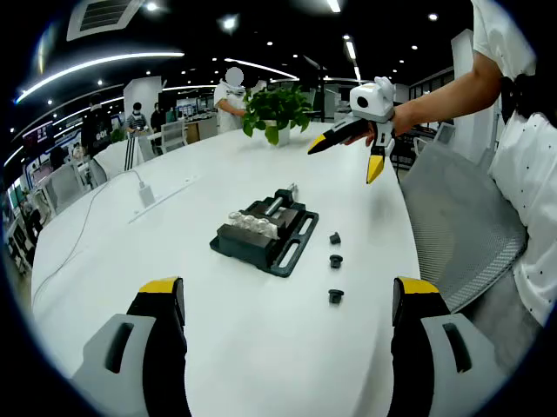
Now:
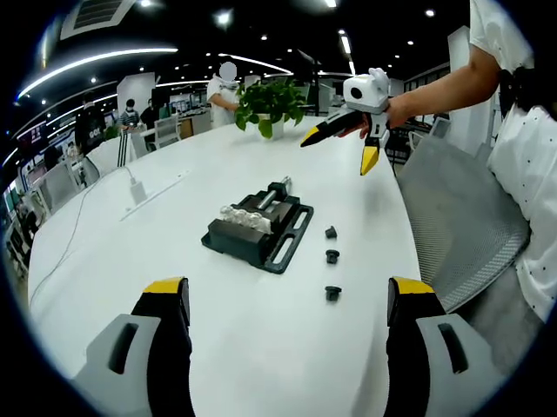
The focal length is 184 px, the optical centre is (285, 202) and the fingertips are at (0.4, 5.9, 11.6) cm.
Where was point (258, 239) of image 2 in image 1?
[265, 244]
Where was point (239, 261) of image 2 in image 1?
[246, 265]
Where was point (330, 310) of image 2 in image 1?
[333, 313]
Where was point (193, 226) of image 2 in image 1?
[201, 230]
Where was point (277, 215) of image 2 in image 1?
[283, 221]
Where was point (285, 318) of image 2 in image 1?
[289, 319]
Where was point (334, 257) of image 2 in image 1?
[338, 262]
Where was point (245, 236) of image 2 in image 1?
[253, 241]
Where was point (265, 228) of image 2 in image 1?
[272, 233]
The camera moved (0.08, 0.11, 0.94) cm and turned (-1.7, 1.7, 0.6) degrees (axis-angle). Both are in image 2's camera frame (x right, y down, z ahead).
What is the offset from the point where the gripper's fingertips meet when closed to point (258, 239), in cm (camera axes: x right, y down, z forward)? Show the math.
Same point in image 1: (265, 244)
Lens distortion: small
Without the rotation = (265, 244) rotated by (1.7, -1.7, -0.6) degrees = (260, 239)
Parallax in x = 260 - 258 = 2 px, too small to triangulate
Estimated depth ≈ 20.7 cm
Right of the camera = (x - centre x) · depth / focal length = (258 - 285) · 20.7 / 184 = -3.0 cm
Down from the camera = (y - centre y) · depth / focal length = (239 - 202) · 20.7 / 184 = 4.2 cm
From the fingertips = (right, down, depth) - fingertips = (-3.0, 4.2, 20.7) - (0.4, 5.9, 11.6) = (-3.4, -1.7, 9.1) cm
Between the fingers? no
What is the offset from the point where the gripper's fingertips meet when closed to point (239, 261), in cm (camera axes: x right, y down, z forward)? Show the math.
Same point in image 1: (246, 265)
Lens distortion: small
Without the rotation = (246, 265) rotated by (1.7, -1.7, -0.6) degrees = (241, 260)
Parallax in x = 241 - 239 = 2 px, too small to triangulate
Estimated depth ≈ 23.1 cm
Right of the camera ≈ -6.1 cm
Down from the camera ≈ 7.9 cm
From the fingertips = (right, down, depth) - fingertips = (-6.1, 7.9, 23.1) - (0.4, 5.9, 11.6) = (-6.5, 2.0, 11.5) cm
Between the fingers? no
